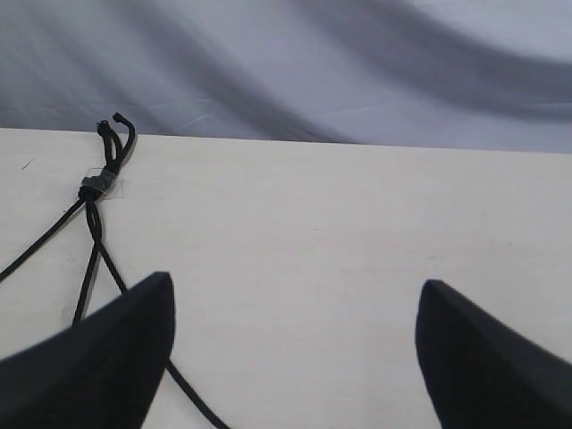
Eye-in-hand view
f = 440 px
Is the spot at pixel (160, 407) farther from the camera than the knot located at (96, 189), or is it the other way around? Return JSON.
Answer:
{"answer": "knot located at (96, 189)"}
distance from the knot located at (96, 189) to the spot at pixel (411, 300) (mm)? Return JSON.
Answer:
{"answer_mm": 380}
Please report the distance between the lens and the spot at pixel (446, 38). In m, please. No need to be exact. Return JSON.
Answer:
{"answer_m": 0.78}
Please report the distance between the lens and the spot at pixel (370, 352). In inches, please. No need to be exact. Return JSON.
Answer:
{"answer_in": 16}
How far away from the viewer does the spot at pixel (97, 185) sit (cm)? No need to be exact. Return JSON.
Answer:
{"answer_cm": 53}
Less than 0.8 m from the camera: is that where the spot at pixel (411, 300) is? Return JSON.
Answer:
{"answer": true}
